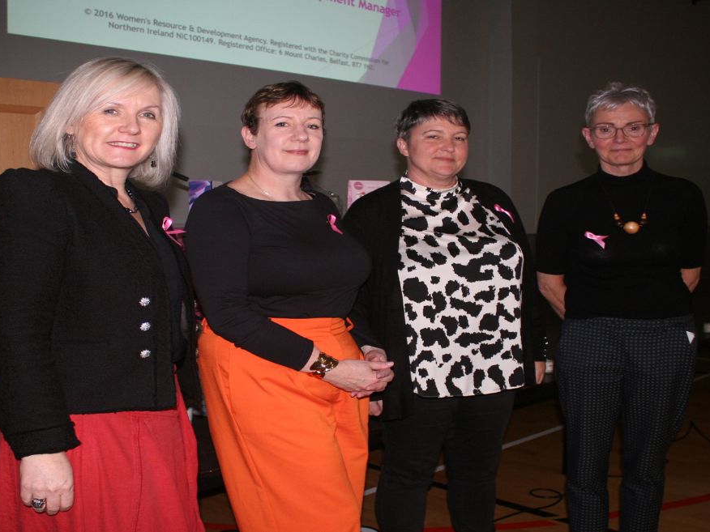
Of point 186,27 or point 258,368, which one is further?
point 186,27

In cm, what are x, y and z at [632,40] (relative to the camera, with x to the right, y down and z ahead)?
(309, -250, 844)

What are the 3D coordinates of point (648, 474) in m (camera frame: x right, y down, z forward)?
(0.88, 0.62, 2.27)

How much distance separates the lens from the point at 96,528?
1.35 m

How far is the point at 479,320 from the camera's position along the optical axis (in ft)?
7.12

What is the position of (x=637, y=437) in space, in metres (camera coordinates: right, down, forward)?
(0.84, 0.51, 2.27)

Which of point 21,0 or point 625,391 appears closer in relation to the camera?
point 625,391

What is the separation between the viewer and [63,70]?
13.3ft

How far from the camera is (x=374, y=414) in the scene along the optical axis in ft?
7.11

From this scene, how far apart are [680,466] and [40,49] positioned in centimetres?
395

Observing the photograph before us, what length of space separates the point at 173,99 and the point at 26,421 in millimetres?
724

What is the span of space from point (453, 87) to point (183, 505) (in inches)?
213

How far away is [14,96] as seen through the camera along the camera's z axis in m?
3.69

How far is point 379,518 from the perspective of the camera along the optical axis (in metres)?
2.21

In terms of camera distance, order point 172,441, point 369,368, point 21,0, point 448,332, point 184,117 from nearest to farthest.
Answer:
point 172,441
point 369,368
point 448,332
point 21,0
point 184,117

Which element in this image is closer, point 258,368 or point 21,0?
point 258,368

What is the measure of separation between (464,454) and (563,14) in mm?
6141

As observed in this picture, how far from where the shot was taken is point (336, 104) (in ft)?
17.8

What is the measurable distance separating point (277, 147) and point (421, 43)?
4.32 meters

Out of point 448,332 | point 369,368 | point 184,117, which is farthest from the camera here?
point 184,117

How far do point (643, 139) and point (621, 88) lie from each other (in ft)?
0.60

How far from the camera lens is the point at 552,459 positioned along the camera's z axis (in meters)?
3.97

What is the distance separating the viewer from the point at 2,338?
4.02 feet
